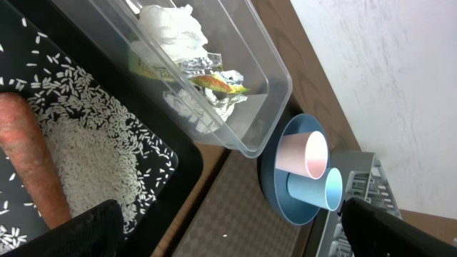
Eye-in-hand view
> Swiping the carrot located at (x=23, y=142) away from the gripper: right or left, from the camera's view?
Left.
> From the camera's perspective, should a hand pushing the carrot located at (x=23, y=142) sideways toward the gripper start on its right or left side?
Left.
> For a grab at the centre of this view, which way should the robot correct to get the blue plate located at (x=298, y=211), right or left?
Right.
